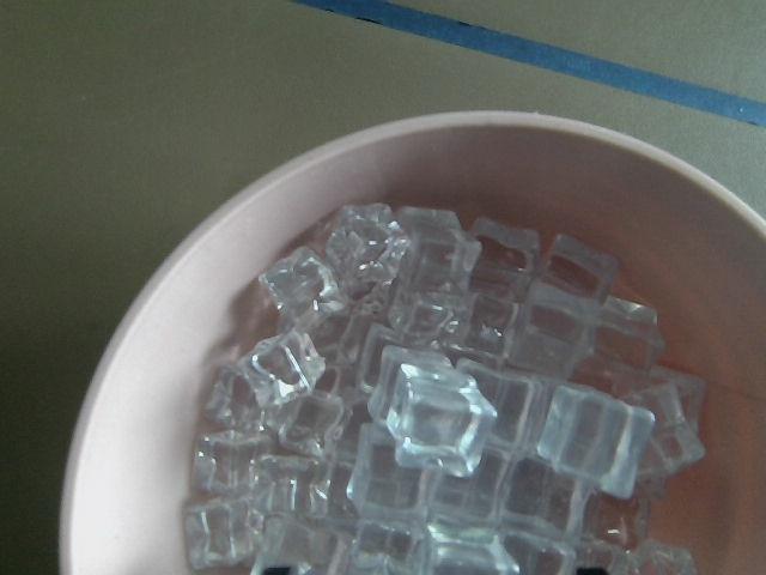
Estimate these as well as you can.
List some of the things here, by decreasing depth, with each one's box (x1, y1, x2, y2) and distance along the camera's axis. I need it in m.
clear plastic ice cube: [470, 217, 540, 301]; 0.184 m
clear plastic ice cube: [537, 234, 619, 302]; 0.183 m
clear plastic ice cube: [203, 362, 267, 432]; 0.180 m
clear plastic ice cube: [194, 430, 274, 495]; 0.179 m
clear plastic ice cube: [509, 283, 598, 379]; 0.178 m
clear plastic ice cube: [278, 391, 345, 458]; 0.178 m
clear plastic ice cube: [251, 455, 329, 516]; 0.177 m
clear plastic ice cube: [260, 247, 346, 328]; 0.175 m
clear plastic ice cube: [326, 204, 409, 298]; 0.175 m
clear plastic ice cube: [248, 329, 326, 407]; 0.175 m
clear plastic ice cube: [184, 498, 263, 569]; 0.175 m
clear plastic ice cube: [347, 424, 432, 521]; 0.173 m
clear plastic ice cube: [457, 359, 553, 453]; 0.173 m
clear plastic ice cube: [430, 448, 509, 527]; 0.172 m
clear plastic ice cube: [500, 456, 590, 537]; 0.171 m
pink bowl: [61, 111, 766, 575]; 0.159 m
clear plastic ice cube: [385, 363, 497, 477]; 0.156 m
clear plastic ice cube: [537, 386, 655, 498]; 0.150 m

